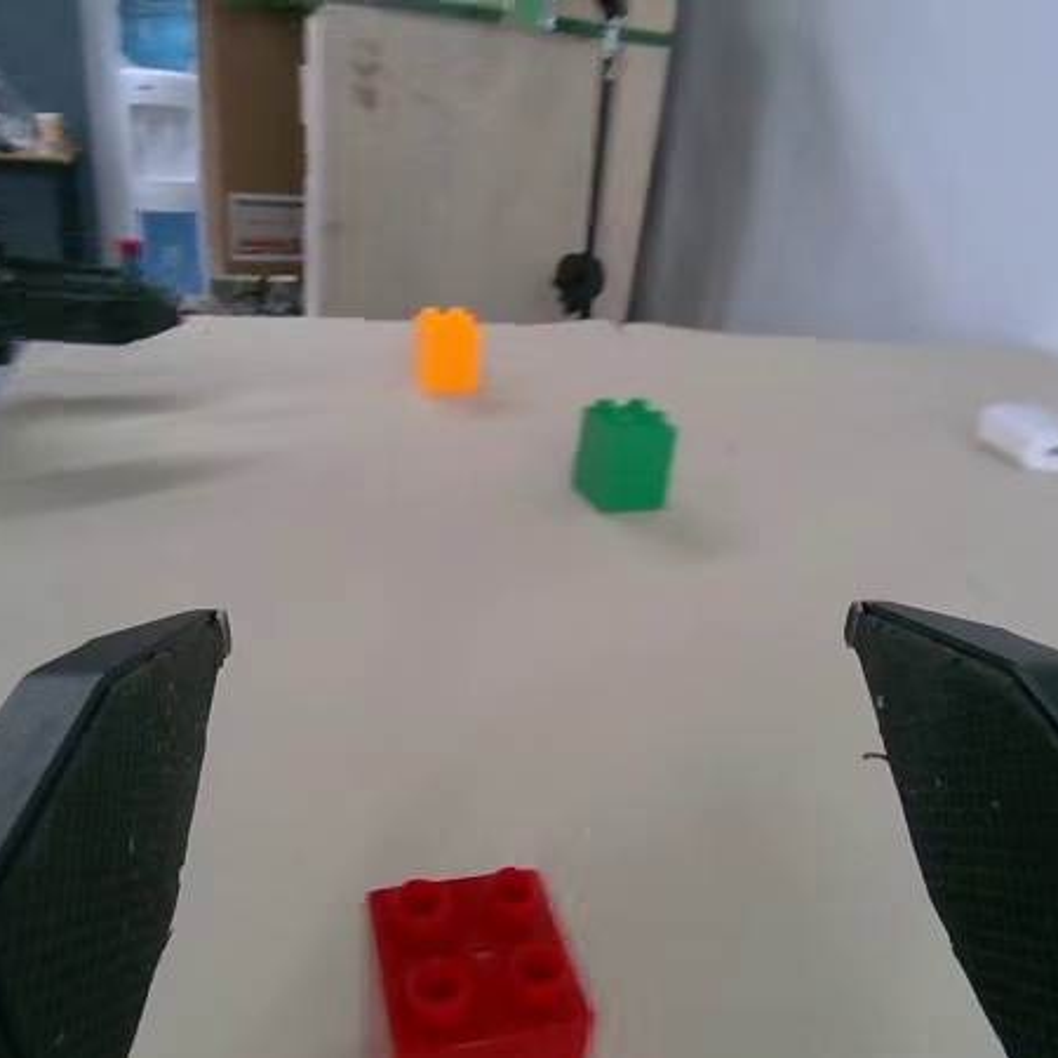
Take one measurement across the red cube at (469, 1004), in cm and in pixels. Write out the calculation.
Real size ≈ 3.0 cm
Opposite edges: (387, 1012), (583, 993)
Size in the image = √((583 − 387)² + (1012 − 993)²) = 197 px
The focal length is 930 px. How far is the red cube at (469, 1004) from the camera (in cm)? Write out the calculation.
Distance = focal length × real size ÷ size in the image = 930 × 3.0 ÷ 197 = 14.2 cm
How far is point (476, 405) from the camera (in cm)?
52.0
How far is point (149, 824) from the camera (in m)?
0.080
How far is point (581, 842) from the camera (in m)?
0.222
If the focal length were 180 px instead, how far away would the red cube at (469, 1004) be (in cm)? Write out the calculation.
Distance = focal length × real size ÷ size in the image = 180 × 3.0 ÷ 197 = 2.7 cm
